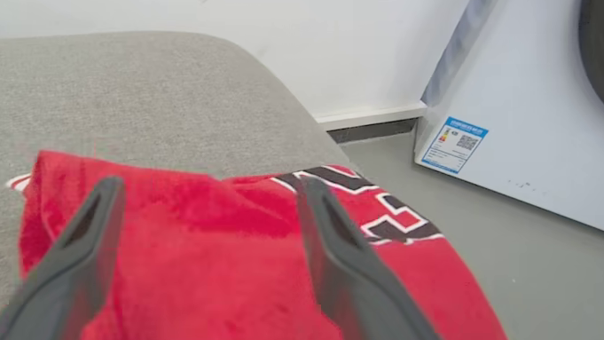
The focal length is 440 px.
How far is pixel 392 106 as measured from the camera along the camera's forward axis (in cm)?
92.8

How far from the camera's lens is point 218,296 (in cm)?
16.0

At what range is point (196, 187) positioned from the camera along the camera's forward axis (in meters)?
0.197

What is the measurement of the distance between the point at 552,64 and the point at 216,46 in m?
0.570

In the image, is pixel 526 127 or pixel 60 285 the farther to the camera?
pixel 526 127

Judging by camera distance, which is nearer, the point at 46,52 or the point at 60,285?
the point at 60,285

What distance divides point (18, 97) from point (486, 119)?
0.744 m

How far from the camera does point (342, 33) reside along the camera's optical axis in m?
0.733

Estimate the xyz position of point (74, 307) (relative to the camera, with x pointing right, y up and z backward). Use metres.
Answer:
(-0.041, -0.025, -0.072)

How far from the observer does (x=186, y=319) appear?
0.489 feet

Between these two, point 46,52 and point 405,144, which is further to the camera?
point 405,144

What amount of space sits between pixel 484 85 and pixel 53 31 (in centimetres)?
67.8

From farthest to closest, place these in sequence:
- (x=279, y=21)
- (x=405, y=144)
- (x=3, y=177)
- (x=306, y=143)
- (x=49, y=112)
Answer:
(x=405, y=144)
(x=279, y=21)
(x=306, y=143)
(x=49, y=112)
(x=3, y=177)

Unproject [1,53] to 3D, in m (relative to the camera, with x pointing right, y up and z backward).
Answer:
(-0.251, 0.099, -0.318)

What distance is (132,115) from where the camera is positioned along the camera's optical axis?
0.961 ft

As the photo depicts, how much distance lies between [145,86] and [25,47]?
12.2cm

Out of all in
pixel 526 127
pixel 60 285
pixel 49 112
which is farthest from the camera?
pixel 526 127

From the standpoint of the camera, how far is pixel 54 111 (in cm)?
27.1

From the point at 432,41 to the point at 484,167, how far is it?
0.253 m

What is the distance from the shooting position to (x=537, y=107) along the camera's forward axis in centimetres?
79.4

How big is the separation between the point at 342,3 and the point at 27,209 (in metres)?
0.629

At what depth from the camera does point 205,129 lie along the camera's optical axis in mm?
305

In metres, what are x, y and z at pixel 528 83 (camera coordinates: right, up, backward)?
(0.356, 0.141, -0.775)
